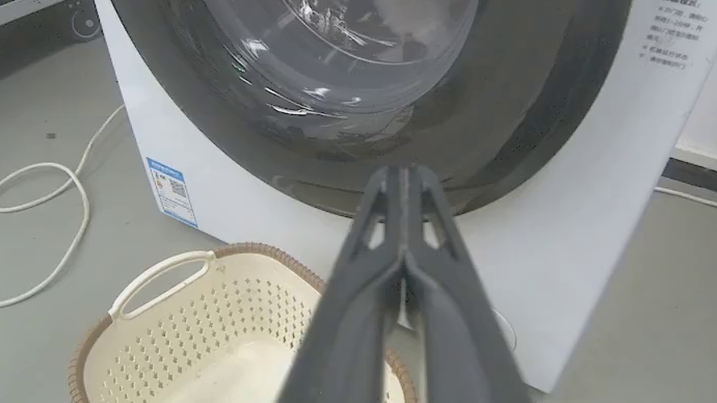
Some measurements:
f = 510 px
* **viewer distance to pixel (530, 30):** 12.2 inches
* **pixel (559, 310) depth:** 20.0 inches
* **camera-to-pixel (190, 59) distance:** 20.6 inches
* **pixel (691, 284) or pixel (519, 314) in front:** pixel (519, 314)
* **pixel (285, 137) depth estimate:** 19.7 inches
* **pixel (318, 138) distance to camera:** 18.8 inches
